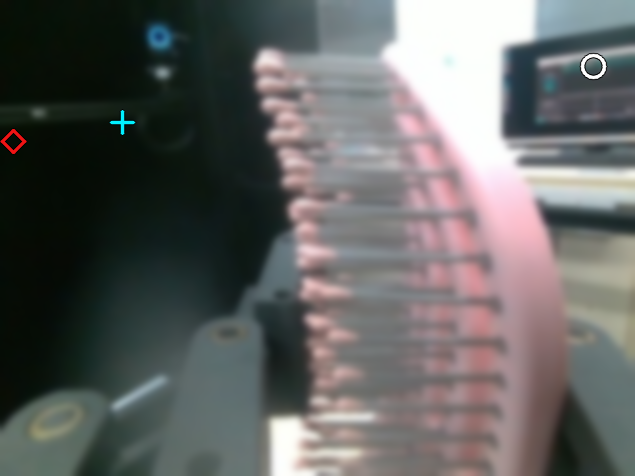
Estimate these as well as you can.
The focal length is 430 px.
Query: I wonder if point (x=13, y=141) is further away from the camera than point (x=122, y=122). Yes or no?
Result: No
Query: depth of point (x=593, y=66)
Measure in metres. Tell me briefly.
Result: About 1.30 m.
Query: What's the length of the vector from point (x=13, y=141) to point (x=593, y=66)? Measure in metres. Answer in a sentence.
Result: It's about 1.67 m.
